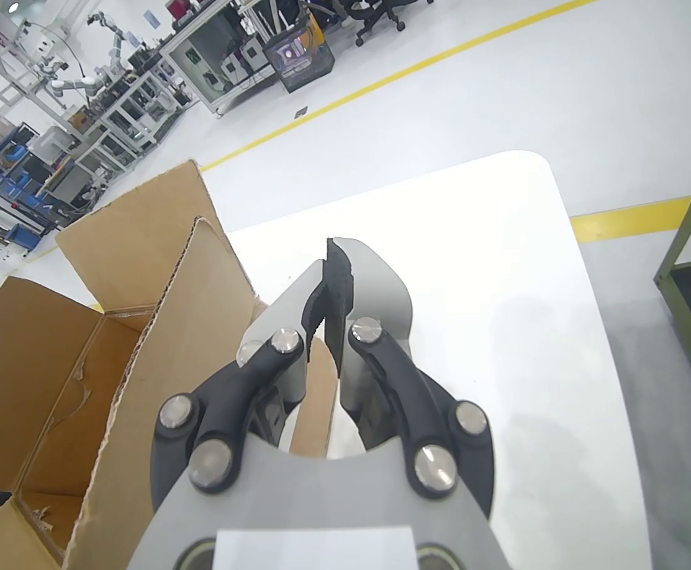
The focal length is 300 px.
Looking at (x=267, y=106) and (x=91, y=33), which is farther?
(x=91, y=33)

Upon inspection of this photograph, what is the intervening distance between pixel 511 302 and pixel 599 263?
758 millimetres

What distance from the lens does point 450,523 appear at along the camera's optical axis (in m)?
0.054

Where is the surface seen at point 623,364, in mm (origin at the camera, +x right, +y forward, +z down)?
(658, 708, 191)

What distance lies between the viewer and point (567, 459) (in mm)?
234

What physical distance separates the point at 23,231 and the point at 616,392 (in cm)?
666.2

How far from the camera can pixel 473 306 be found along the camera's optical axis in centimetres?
32.3

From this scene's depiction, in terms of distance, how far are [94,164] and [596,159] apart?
5779 millimetres

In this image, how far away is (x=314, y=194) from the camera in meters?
1.614

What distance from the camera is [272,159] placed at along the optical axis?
2.060 m

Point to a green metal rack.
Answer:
(688,231)

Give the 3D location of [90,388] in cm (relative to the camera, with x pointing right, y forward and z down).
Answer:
(-34.0, 37.4, 13.8)

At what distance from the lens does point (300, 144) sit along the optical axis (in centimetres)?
197.2

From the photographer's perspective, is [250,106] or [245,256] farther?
[250,106]

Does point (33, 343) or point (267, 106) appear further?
point (267, 106)

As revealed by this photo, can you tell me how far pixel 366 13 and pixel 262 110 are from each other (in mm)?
1219

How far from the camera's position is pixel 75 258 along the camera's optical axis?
1.141 feet

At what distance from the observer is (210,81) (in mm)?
2915
